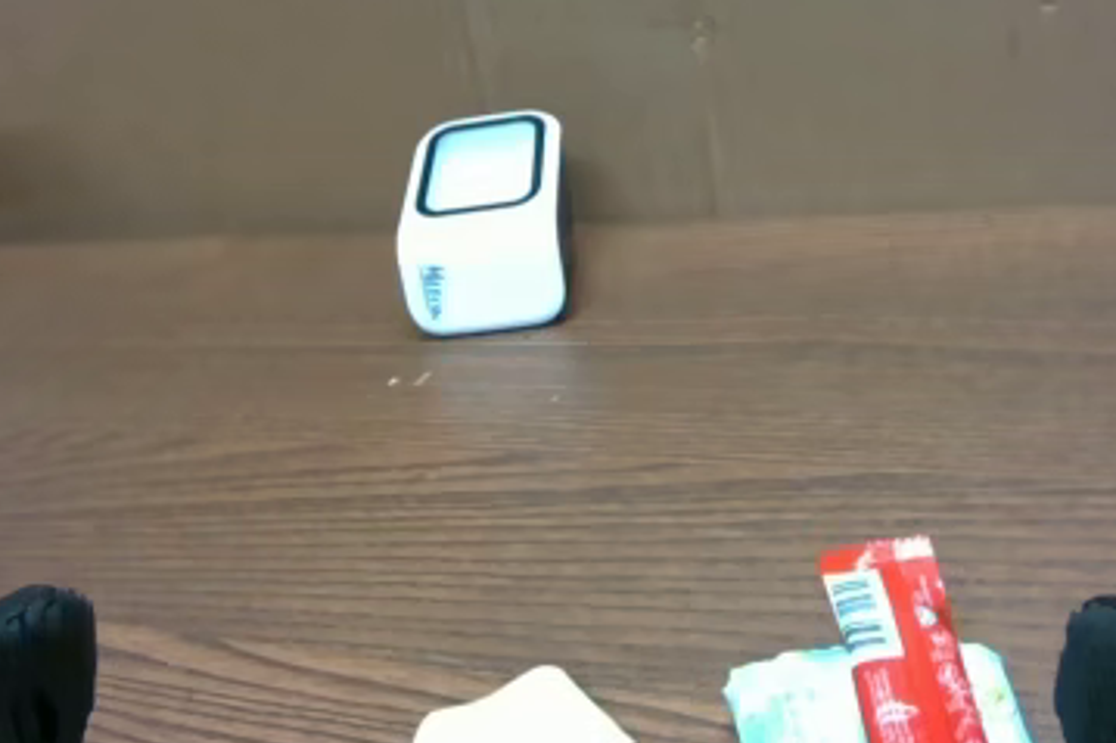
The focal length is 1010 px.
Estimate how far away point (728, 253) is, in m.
0.59
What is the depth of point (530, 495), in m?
0.42
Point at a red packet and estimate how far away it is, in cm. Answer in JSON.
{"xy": [884, 582], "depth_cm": 28.4}
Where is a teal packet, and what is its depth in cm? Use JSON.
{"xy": [794, 707], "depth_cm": 26.5}
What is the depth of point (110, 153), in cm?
80.8
